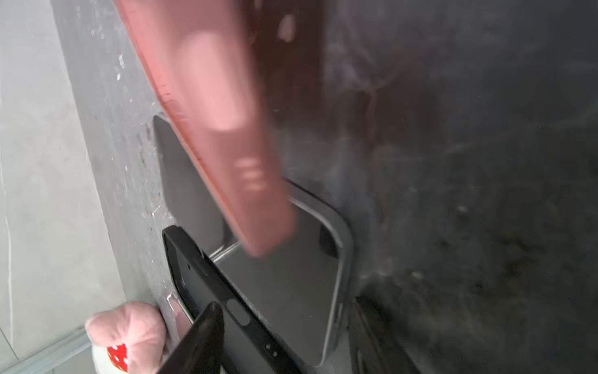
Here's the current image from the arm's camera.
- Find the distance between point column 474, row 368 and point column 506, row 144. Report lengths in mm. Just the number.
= 57
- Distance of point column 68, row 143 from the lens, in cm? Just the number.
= 51.7
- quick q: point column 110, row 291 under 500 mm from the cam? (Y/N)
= N.
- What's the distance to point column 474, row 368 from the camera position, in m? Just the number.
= 0.078
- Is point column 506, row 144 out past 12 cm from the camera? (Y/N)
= N.
